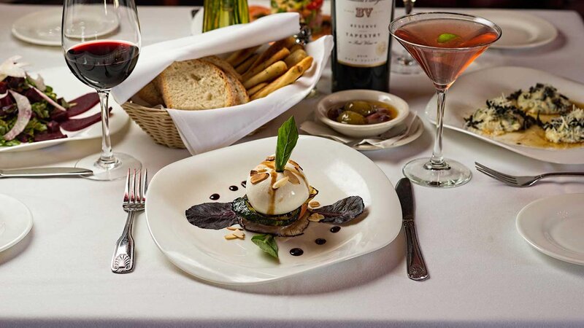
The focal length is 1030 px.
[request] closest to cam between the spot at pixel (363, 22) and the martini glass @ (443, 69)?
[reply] martini glass @ (443, 69)
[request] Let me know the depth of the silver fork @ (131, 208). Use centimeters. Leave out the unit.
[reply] 110.1
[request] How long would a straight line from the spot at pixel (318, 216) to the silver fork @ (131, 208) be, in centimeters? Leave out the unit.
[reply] 20.1
